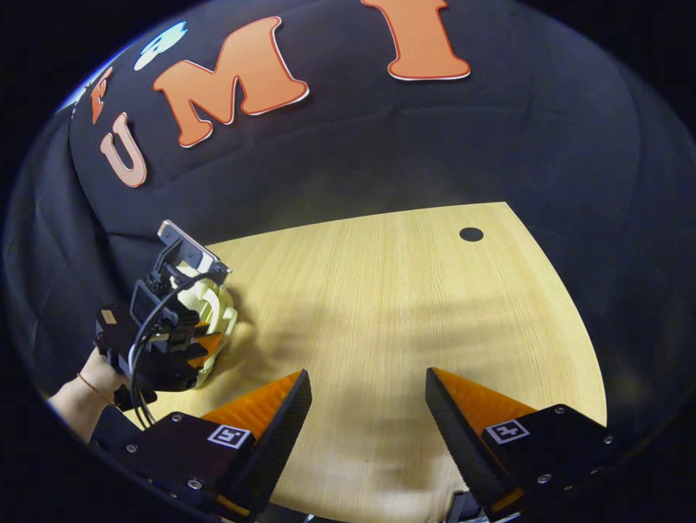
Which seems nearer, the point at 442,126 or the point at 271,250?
the point at 442,126

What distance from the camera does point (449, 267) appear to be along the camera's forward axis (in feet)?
1.46

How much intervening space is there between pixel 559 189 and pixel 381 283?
55.9cm

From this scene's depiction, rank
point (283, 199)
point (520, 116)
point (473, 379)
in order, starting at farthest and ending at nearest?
1. point (283, 199)
2. point (520, 116)
3. point (473, 379)

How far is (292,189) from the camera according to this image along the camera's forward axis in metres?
0.59

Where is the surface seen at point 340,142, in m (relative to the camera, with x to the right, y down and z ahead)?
(-0.019, -0.294, 0.478)

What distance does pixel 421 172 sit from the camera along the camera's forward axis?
1.711 feet

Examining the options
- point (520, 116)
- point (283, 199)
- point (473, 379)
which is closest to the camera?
point (473, 379)

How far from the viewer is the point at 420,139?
451 millimetres

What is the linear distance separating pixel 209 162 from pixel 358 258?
0.48 meters

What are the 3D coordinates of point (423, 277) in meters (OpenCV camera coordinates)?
(0.142, 0.033, 0.444)

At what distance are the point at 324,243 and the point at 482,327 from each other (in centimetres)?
41.9

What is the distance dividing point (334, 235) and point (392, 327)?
1.084 ft

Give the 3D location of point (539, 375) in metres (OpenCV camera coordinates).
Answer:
(0.264, 0.178, 0.227)

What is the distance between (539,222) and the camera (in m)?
0.54

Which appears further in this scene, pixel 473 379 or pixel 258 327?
pixel 258 327

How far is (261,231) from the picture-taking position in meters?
0.72

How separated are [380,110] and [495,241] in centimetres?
39.4

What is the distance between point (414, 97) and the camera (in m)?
0.37

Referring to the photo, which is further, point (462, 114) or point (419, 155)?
point (419, 155)

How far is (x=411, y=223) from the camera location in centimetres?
58.0

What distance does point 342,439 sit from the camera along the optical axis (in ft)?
0.81

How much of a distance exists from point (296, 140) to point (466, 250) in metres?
0.45
